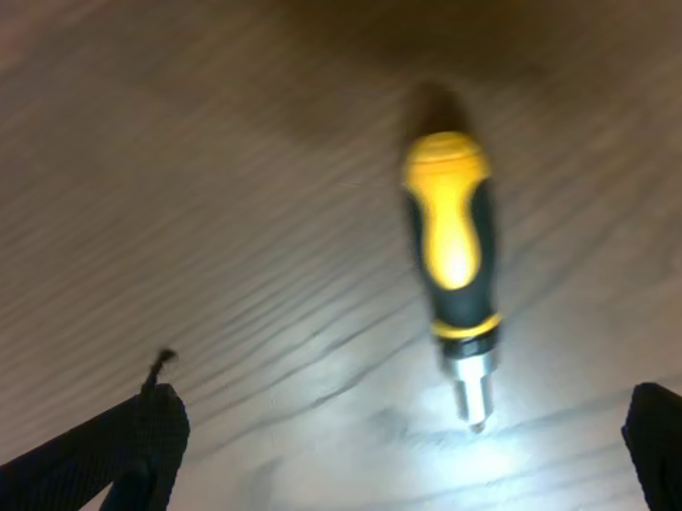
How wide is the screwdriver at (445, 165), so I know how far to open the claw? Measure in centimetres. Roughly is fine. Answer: 3
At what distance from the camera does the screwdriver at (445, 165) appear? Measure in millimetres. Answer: 140
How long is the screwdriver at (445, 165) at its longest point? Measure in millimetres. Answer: 129
